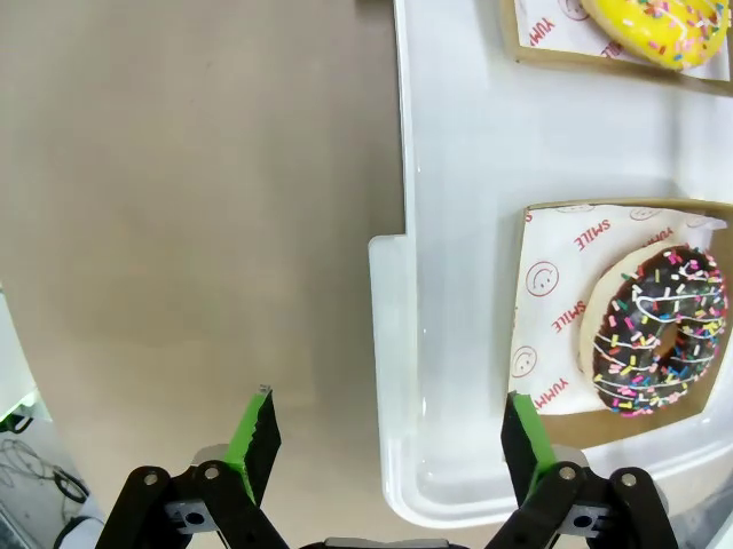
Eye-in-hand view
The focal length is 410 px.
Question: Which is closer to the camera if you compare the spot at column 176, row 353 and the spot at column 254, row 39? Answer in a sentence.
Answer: Of the spot at column 176, row 353 and the spot at column 254, row 39, the shallower in depth is the spot at column 254, row 39.

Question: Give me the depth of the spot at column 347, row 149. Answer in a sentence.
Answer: Relative to the camera, the spot at column 347, row 149 sits at a depth of 174 millimeters.

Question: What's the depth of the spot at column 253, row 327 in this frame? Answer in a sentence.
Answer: The spot at column 253, row 327 appears at a camera distance of 203 millimeters.

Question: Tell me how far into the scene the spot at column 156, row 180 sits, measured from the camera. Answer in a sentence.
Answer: The estimated depth of the spot at column 156, row 180 from the camera is 177 millimeters.

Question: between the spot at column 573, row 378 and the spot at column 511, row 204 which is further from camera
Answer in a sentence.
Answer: Depth comparison of the spot at column 573, row 378 and the spot at column 511, row 204: the farther is the spot at column 573, row 378.

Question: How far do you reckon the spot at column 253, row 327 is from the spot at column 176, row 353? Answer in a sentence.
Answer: The distance separating the spot at column 253, row 327 and the spot at column 176, row 353 is roughly 50 millimeters.

